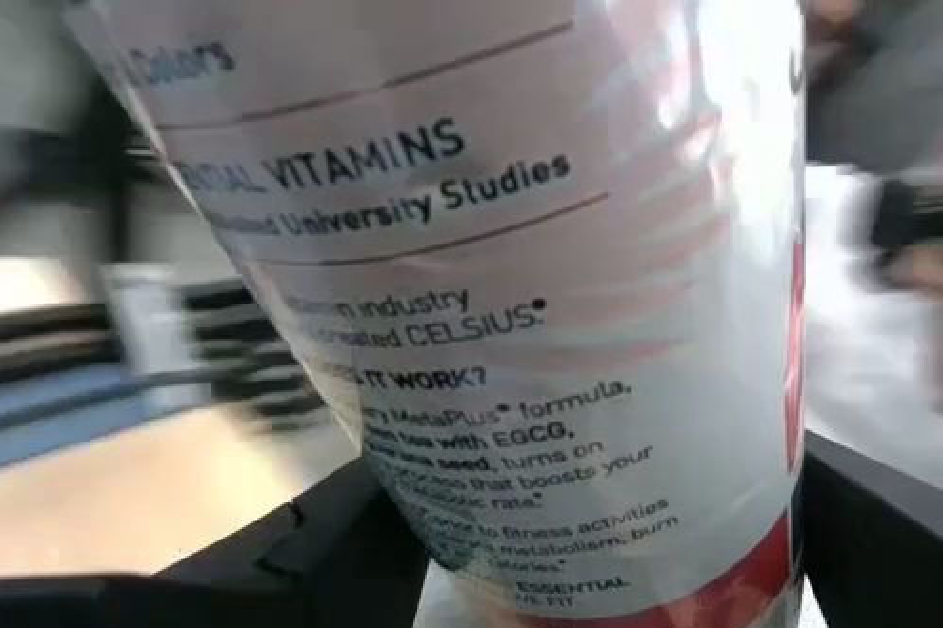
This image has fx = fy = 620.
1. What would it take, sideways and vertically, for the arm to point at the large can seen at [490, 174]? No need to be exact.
1 centimeter left, 5 centimeters up.
